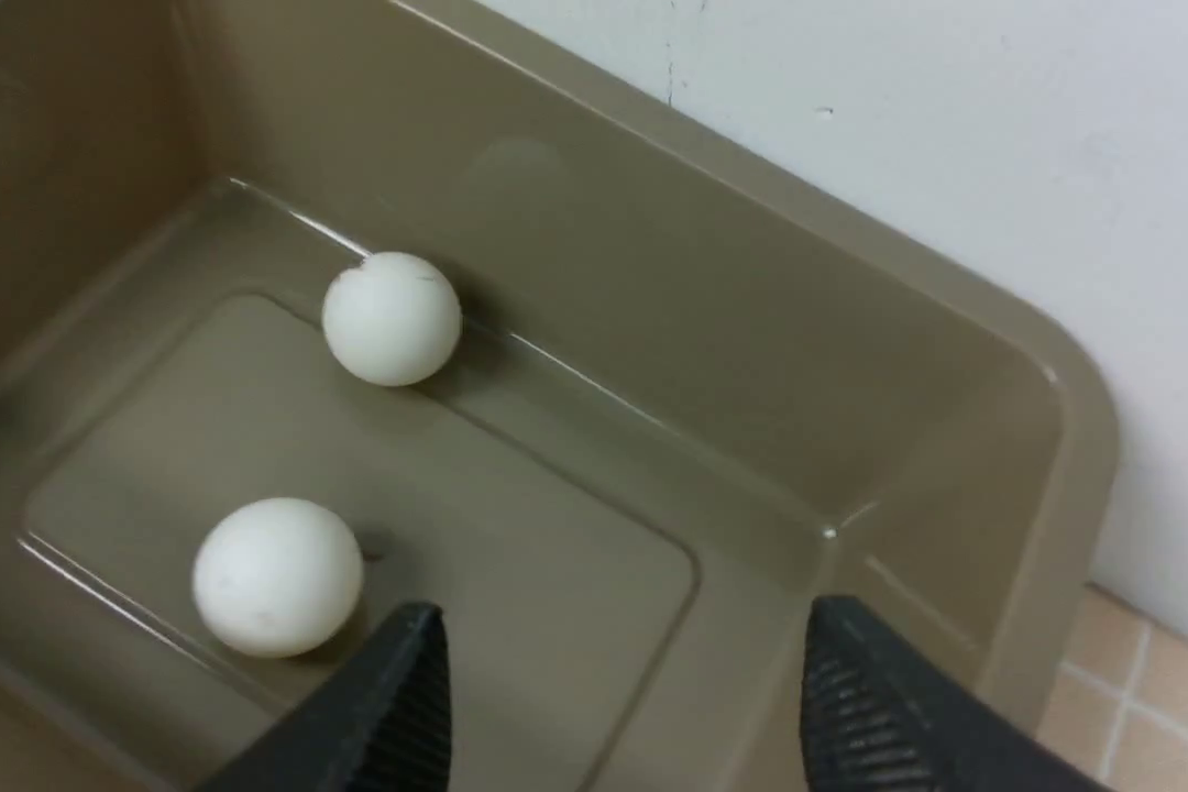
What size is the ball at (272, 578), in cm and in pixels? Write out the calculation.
Actual size ~ 4.0 cm
Edges: (193, 578), (362, 578)
Apparent size = 362 - 193 = 169 px
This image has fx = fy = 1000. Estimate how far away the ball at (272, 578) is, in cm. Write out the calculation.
Distance from the camera = focal length * actual size / apparent size = 1000 * 4.0 / 169 = 23.7 cm
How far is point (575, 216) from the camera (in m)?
0.288
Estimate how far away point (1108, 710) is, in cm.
30.7
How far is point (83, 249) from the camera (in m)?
0.301
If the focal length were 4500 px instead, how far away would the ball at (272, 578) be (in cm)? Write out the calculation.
Distance from the camera = focal length * actual size / apparent size = 4500 * 4.0 / 169 = 106.5 cm
